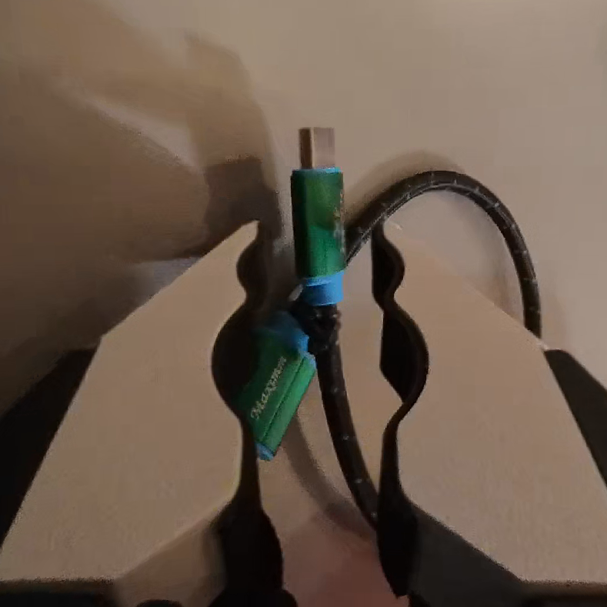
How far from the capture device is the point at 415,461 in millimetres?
77

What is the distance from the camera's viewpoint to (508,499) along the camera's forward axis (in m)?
0.072

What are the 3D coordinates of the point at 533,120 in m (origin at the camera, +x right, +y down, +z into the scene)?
(0.103, -0.081, 0.268)

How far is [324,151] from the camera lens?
141 millimetres

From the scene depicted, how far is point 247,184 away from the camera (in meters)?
0.154

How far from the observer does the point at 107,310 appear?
0.129 metres

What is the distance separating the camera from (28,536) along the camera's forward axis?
0.230ft

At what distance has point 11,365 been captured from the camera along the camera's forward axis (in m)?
0.116

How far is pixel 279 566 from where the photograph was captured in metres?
0.168

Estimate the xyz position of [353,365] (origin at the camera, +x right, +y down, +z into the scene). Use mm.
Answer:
(16, 18, 187)

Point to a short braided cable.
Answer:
(504, 239)
